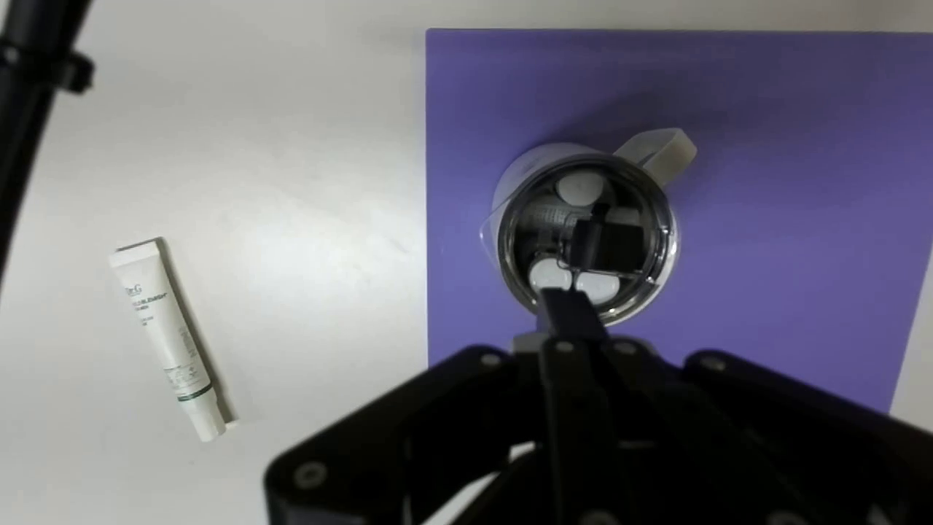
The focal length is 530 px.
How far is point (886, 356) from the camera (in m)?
0.370
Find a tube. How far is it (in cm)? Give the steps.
Location: (168, 331)
Edges: (130, 246), (206, 441)
Apparent size = √((206 - 130)² + (441 - 246)²) = 209 px
Real size ≈ 14.3 cm
Distance = focal length × real size / apparent size = 530 × 14.3 / 209 = 36.3 cm
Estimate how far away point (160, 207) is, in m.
0.350
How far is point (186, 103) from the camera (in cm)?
33.1
